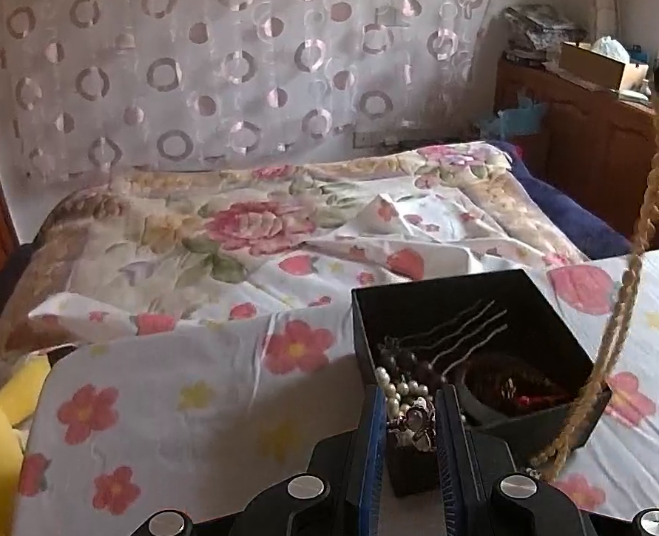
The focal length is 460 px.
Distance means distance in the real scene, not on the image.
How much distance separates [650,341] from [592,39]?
6.575 feet

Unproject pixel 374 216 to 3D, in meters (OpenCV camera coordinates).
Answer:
(0.101, -0.117, 1.032)

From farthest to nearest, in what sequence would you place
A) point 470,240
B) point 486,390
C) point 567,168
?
point 567,168 > point 470,240 > point 486,390

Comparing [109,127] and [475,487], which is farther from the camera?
[109,127]

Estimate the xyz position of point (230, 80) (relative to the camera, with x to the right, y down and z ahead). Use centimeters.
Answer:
(-44.9, -79.7, 181.7)

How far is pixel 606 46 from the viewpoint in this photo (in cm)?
141.7

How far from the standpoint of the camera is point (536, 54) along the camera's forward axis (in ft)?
5.94

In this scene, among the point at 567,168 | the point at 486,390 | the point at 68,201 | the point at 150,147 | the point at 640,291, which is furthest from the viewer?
the point at 150,147

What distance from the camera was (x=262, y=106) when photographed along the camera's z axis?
6.295 feet

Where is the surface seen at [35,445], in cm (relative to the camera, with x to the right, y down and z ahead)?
(-22.2, 12.2, 26.5)

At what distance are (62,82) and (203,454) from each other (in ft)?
6.41

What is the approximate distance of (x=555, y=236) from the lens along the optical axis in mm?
979

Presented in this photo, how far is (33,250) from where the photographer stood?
98.5 cm

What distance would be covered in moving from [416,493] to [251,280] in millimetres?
691

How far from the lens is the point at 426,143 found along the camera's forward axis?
210.6cm

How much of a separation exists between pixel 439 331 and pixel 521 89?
2.00m

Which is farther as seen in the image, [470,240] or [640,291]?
[470,240]

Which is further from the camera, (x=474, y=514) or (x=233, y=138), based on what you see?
(x=233, y=138)

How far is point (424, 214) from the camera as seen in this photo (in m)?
1.09

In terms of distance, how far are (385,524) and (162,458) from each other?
0.14 metres

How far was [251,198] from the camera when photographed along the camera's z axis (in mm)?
1198

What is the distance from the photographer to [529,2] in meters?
1.87

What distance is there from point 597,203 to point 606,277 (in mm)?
1464
